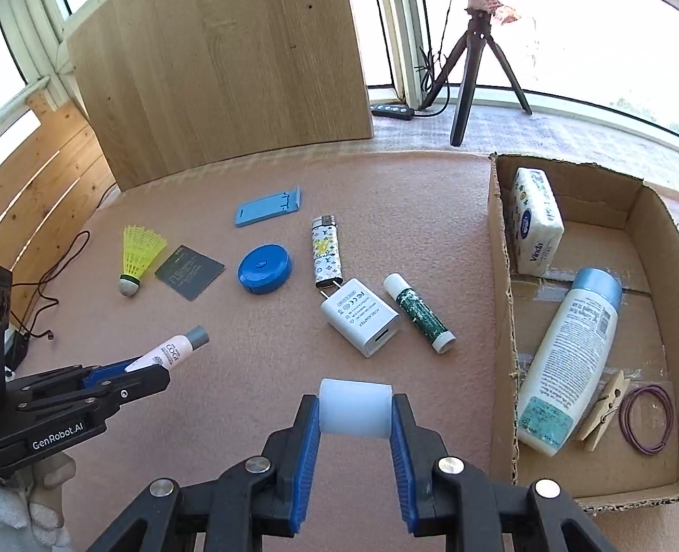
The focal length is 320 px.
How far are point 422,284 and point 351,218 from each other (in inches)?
4.17

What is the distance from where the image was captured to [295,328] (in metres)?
0.25

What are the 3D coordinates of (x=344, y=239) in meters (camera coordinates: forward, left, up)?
(0.300, -0.005, 0.034)

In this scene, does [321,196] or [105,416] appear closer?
[105,416]

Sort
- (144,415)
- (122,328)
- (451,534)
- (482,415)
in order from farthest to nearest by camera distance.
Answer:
1. (122,328)
2. (144,415)
3. (482,415)
4. (451,534)

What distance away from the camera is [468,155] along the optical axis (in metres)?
0.34

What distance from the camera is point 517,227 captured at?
0.719 ft

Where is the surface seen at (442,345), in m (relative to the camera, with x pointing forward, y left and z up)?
(0.199, -0.067, -0.044)

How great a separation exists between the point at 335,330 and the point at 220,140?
1.313 ft

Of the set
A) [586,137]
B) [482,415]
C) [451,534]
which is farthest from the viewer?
[586,137]

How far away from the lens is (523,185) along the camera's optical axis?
21.4 centimetres

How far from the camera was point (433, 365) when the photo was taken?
0.675ft

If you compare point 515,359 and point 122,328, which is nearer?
point 515,359

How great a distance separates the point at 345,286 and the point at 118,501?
0.915 ft

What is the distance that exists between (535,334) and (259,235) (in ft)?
0.91

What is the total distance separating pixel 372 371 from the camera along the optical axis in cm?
21.3

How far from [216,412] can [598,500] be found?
0.28 m

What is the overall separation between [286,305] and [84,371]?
177mm

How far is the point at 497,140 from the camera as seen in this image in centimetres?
36.9

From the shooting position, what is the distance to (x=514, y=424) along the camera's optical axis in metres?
0.11

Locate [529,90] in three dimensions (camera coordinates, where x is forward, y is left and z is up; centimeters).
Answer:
(42.5, -32.3, 34.4)

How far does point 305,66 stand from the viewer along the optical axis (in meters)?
0.37

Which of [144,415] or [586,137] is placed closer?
[144,415]
